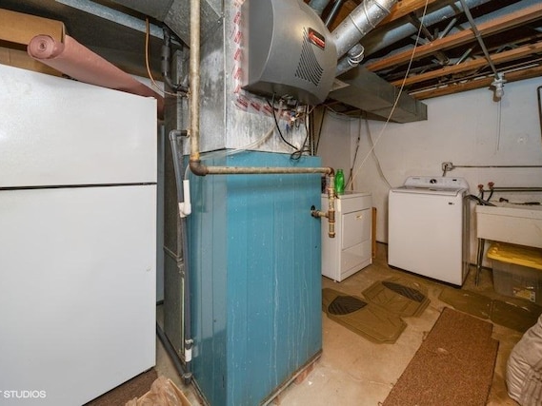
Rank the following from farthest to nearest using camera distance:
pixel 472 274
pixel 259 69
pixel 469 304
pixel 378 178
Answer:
pixel 378 178
pixel 472 274
pixel 469 304
pixel 259 69

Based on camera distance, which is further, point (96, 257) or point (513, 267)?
point (513, 267)

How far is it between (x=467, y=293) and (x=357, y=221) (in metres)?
1.31

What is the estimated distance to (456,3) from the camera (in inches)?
56.0

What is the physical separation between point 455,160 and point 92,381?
4.16m

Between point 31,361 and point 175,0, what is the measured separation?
1.84 meters

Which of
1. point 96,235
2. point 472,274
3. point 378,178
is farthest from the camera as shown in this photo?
point 378,178

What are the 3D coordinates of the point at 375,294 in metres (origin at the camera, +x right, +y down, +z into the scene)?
(1.11, 0.97, 2.41)

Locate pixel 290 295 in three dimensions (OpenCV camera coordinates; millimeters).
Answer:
(112, 541, 1330)

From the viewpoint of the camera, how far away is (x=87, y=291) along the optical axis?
1177mm

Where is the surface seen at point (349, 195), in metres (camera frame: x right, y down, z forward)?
(0.93, -0.09, 2.71)

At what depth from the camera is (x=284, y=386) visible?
1.31 metres

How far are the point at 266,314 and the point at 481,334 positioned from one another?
1.84 m

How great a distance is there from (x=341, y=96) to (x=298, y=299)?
1920 mm

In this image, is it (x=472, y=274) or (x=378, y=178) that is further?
(x=378, y=178)

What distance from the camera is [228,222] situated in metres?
1.03

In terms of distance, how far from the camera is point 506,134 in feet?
8.81

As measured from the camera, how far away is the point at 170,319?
5.38 ft

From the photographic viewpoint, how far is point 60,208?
109 centimetres

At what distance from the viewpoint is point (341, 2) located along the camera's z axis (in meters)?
1.44

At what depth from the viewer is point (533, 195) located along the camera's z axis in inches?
102

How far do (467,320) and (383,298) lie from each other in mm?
653
